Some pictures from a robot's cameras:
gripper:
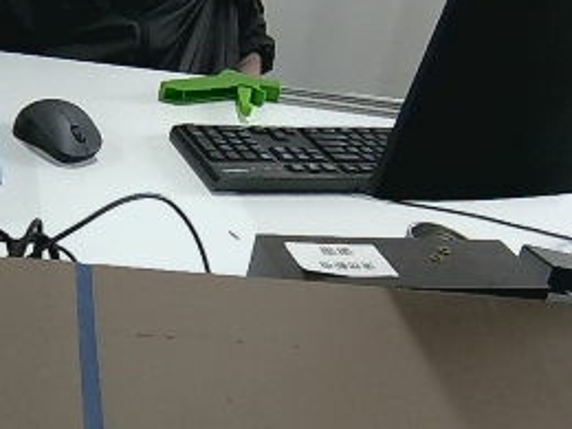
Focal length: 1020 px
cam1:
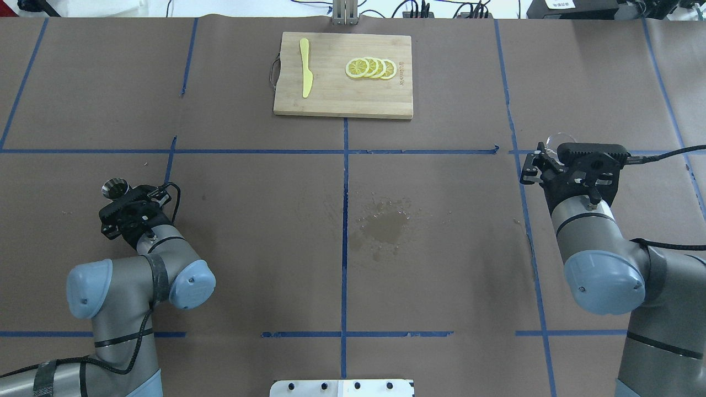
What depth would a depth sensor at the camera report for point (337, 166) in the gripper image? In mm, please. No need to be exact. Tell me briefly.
It's 1104 mm away.
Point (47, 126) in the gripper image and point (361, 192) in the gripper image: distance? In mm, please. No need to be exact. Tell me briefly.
Roughly 338 mm.
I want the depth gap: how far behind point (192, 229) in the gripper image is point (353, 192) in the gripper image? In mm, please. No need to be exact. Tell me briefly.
167 mm farther.
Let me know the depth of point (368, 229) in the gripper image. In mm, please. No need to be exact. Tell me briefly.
Looks like 1022 mm.
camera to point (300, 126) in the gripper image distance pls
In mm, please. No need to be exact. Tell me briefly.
Depth: 1231 mm.
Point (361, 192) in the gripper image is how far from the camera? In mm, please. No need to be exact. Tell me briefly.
Roughly 1102 mm.
